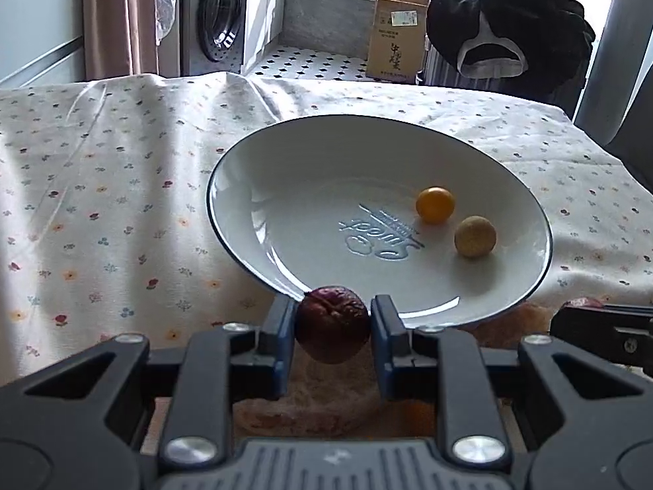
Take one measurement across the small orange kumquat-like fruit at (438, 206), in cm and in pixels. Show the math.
Physical size: about 2.7 cm
Edge pixels: (414, 206), (455, 206)
Size in the image = 455 - 414 = 41 px
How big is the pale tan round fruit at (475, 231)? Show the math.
Physical size: about 2.7 cm
Edge pixels: (475, 215), (475, 258)
Size in the image = 258 - 215 = 43 px
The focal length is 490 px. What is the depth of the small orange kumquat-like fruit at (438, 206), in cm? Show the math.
Distance from the camera = focal length * physical size / size in the image = 490 * 2.7 / 41 = 32.3 cm
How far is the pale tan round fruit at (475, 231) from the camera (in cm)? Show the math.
Distance from the camera = focal length * physical size / size in the image = 490 * 2.7 / 43 = 30.8 cm
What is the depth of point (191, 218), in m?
0.30
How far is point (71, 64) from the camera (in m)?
1.03
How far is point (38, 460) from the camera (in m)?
0.05
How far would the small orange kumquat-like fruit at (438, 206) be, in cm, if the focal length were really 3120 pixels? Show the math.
Distance from the camera = focal length * physical size / size in the image = 3120 * 2.7 / 41 = 205.5 cm
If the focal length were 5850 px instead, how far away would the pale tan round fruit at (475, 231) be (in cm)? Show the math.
Distance from the camera = focal length * physical size / size in the image = 5850 * 2.7 / 43 = 367.3 cm
